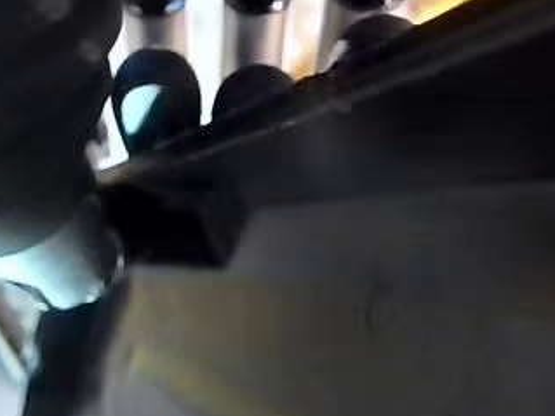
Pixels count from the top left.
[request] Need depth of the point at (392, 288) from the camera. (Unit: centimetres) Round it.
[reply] 8 centimetres
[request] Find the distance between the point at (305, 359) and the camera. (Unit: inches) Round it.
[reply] 4 inches
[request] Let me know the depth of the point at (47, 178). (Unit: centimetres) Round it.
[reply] 7 centimetres
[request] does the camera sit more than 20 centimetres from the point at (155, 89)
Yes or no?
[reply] no
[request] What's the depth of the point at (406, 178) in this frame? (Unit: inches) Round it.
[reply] 3 inches
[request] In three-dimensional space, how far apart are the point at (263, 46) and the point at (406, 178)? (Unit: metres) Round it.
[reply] 0.07 metres
